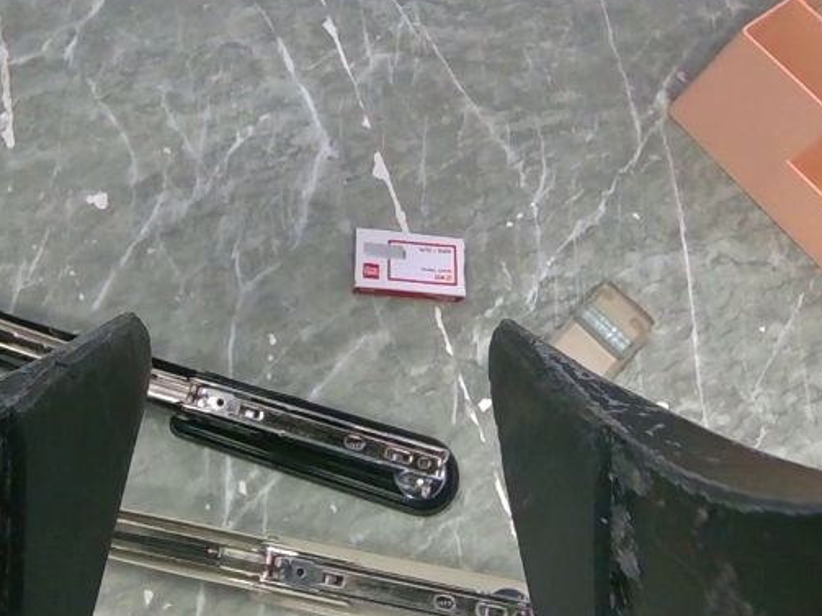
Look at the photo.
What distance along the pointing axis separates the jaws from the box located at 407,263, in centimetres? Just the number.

18.0

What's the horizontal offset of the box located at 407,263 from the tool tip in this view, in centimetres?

4.1 to the right

